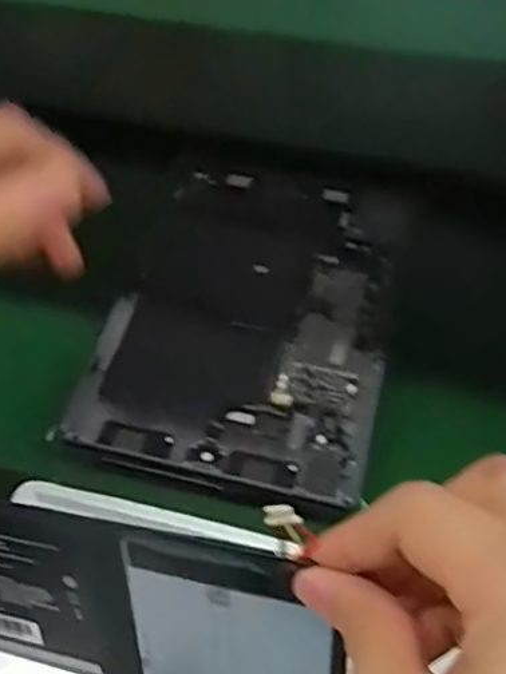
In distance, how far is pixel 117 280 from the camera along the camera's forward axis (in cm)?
48.5

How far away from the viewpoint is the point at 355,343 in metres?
0.465

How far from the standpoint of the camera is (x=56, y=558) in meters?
0.260

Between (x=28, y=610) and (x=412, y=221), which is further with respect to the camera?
(x=412, y=221)

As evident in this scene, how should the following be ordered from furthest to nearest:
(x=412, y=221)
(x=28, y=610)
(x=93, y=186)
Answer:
1. (x=412, y=221)
2. (x=93, y=186)
3. (x=28, y=610)

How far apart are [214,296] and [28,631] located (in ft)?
0.842

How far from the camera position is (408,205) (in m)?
0.557

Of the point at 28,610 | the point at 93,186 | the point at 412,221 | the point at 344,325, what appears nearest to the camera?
the point at 28,610

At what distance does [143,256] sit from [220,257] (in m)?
0.050

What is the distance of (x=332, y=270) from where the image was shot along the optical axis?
506mm

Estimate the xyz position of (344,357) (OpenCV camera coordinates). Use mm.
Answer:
(52, 14, 458)

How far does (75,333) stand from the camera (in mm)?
450

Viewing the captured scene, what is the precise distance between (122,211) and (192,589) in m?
0.345

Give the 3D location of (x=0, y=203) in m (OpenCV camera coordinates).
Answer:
(-0.082, -0.042, 0.247)

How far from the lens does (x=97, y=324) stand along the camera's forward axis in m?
0.459

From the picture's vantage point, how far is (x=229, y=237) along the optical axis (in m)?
0.531

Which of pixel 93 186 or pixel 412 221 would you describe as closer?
pixel 93 186

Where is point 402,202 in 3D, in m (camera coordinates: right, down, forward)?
(0.099, -0.087, 0.559)

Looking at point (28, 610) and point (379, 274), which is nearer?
point (28, 610)

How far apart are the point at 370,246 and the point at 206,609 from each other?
0.325 m

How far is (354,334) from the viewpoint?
0.469 m

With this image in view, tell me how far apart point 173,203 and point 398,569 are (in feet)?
1.231
